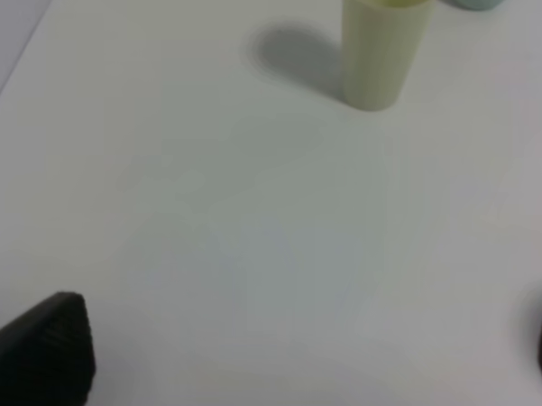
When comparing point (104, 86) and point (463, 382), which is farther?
point (104, 86)

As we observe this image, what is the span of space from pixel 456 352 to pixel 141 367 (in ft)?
0.575

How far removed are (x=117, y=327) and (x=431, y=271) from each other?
7.57 inches

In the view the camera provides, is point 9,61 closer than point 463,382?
No

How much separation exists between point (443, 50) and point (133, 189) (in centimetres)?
29.7

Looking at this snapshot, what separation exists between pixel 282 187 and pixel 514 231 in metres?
0.157

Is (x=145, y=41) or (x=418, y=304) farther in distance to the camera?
(x=145, y=41)

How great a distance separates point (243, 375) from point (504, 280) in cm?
17.0

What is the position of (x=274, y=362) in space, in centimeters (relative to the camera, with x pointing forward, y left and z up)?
(30.6, -0.2, -8.8)

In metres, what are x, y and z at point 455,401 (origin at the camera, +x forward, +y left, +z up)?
(0.293, -0.097, -0.104)

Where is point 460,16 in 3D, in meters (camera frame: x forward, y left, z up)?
(0.520, -0.179, 0.177)

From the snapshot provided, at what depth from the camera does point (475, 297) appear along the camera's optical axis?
0.332m

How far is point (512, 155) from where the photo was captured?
40.6cm

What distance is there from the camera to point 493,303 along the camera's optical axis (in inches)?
12.97

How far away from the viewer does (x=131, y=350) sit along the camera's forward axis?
0.311 m

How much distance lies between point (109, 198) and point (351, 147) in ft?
0.587

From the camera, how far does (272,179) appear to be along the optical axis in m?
0.393

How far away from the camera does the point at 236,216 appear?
0.371 metres

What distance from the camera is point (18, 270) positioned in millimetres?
345

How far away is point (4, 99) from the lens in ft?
1.470

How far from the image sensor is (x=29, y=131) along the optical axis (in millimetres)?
425
